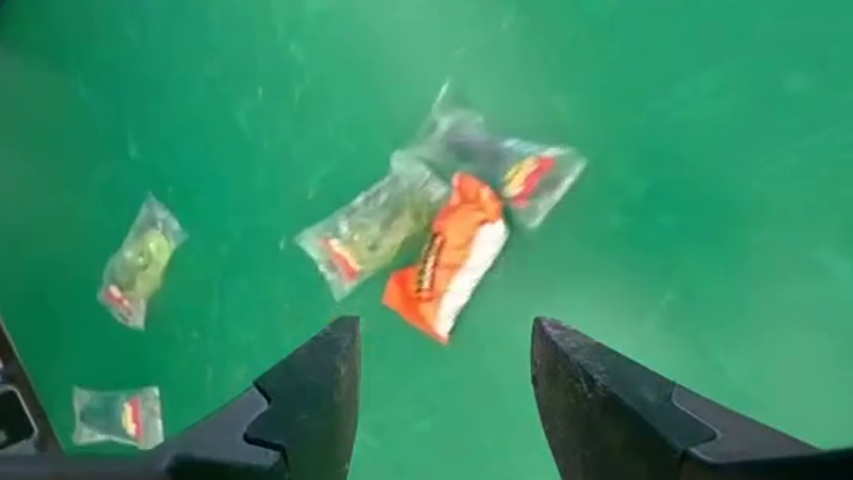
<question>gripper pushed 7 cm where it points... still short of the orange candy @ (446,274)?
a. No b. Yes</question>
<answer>b.</answer>
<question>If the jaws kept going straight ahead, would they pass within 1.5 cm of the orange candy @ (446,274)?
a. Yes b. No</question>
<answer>b.</answer>
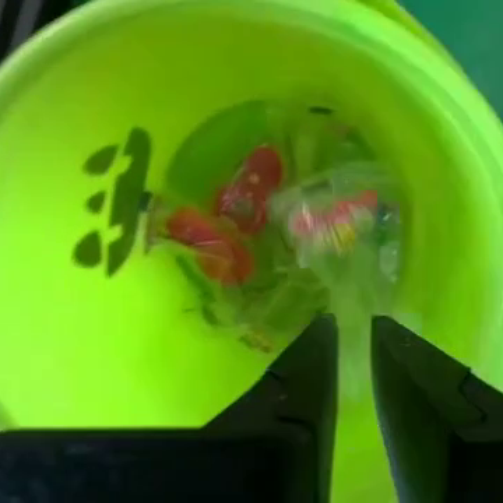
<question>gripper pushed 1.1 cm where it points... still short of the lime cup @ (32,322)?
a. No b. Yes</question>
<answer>b.</answer>
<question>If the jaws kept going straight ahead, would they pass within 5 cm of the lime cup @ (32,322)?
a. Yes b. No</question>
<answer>b.</answer>
